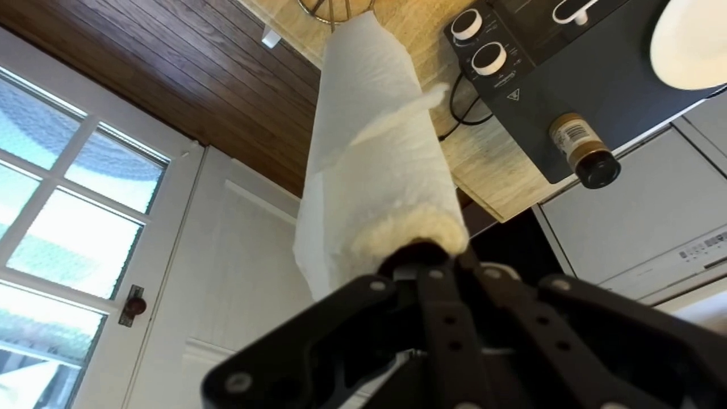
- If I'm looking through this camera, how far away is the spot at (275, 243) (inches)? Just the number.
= 75.6
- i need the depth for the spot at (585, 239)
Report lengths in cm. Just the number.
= 176.7
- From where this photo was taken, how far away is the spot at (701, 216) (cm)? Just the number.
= 149.5
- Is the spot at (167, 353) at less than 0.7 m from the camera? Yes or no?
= No
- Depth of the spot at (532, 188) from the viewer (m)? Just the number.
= 0.944
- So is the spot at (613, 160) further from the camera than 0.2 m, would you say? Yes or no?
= Yes
